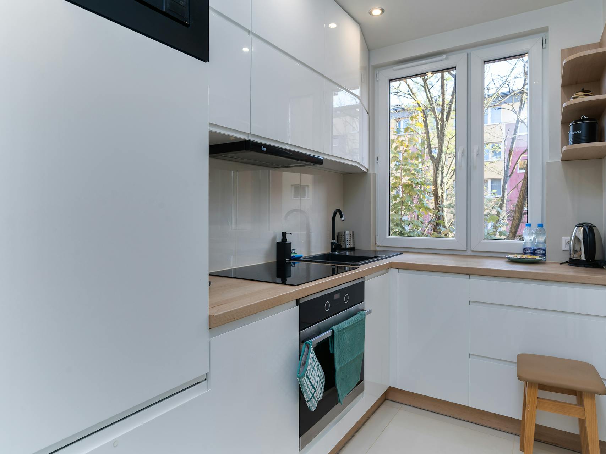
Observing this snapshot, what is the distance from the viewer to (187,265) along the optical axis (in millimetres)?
933

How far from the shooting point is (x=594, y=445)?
1.52 m

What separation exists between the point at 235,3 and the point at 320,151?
85 cm

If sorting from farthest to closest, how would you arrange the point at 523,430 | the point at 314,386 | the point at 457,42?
1. the point at 457,42
2. the point at 523,430
3. the point at 314,386

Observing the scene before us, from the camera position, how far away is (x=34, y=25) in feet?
2.13

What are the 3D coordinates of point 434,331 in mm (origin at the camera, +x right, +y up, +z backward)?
(787, -627, -2164)

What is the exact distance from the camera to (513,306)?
1945mm

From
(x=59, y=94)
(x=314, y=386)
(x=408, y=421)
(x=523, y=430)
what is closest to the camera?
(x=59, y=94)

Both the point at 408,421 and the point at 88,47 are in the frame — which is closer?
the point at 88,47

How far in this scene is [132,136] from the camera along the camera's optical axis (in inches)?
31.7

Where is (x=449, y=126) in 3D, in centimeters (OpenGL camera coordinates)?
(111, 76, -274)

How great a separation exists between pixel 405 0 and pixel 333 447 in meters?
2.56

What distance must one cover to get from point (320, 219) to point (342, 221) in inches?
12.8

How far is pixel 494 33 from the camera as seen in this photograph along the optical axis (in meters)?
2.49

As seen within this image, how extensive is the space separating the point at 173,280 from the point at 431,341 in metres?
1.76

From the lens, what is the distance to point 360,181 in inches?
117

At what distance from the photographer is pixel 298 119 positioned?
1.84 meters

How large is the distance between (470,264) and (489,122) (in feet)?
3.62

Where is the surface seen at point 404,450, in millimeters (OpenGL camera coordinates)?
(522, -1147, -1859)

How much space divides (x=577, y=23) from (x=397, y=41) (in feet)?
3.77

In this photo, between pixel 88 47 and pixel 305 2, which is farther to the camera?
pixel 305 2

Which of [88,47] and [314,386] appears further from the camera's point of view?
[314,386]

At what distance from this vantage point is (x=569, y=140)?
200 cm
